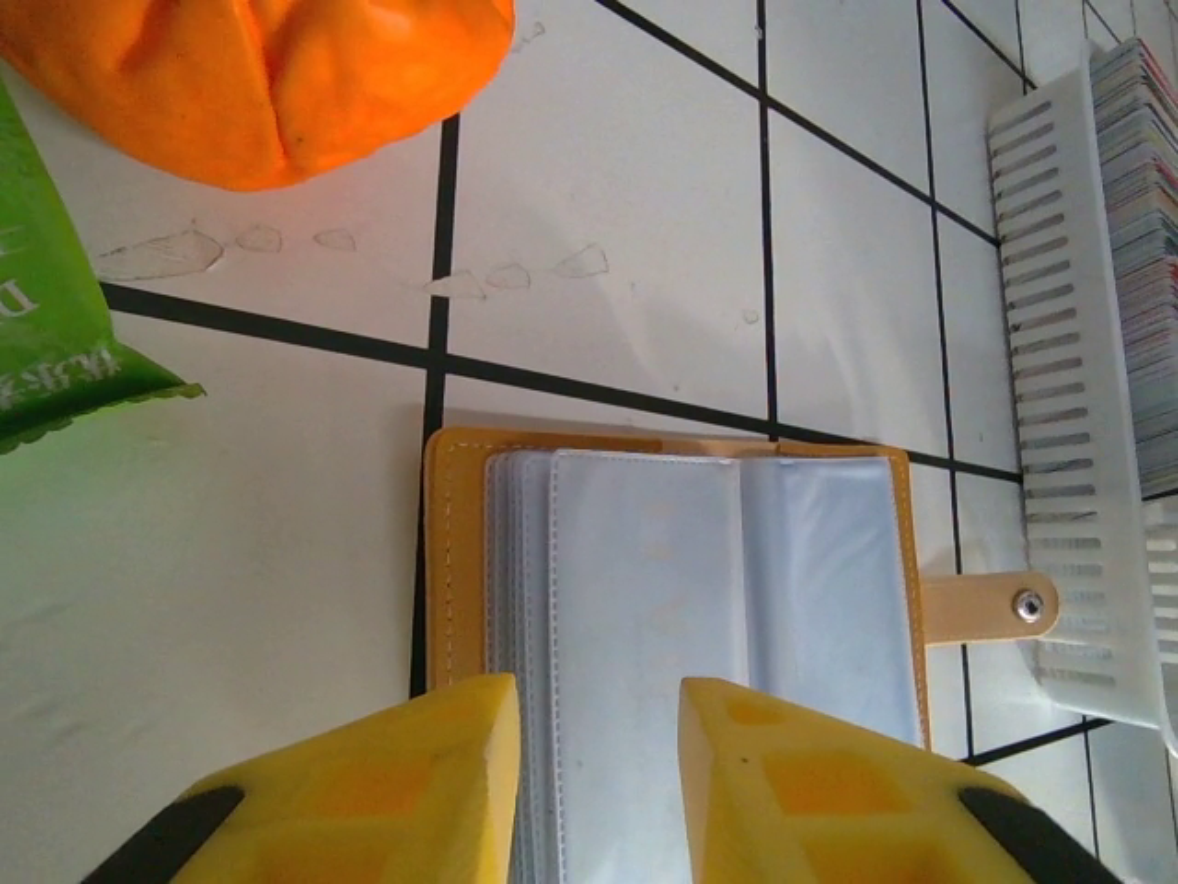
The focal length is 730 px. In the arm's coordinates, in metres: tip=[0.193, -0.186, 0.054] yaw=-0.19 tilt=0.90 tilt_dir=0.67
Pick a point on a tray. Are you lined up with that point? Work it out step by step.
Tray: pixel (1077, 369)
Spot straight below the gripper: (437, 676)
Error right in the image ≈ 0.245 m
Error up in the image ≈ 0.094 m
Image right, in the arm's axes = (cos(yaw), sin(yaw)) = (cos(-0.19), sin(-0.19)) = (0.982, -0.189)
Image up, in the arm's axes = (-sin(yaw), cos(yaw)) = (0.189, 0.982)
Move = error right × image right + error up × image up = 0.245 × (0.982, -0.189) + 0.094 × (0.189, 0.982) = (0.258, 0.046) m
Target = tip + move = (0.193, -0.186) + (0.258, 0.046) = (0.451, -0.140) m
Distance to move = √(0.258² + 0.046²) = 0.262 m
Lined up (within 0.02 m)? 0.262 ≥ 0.02, so no
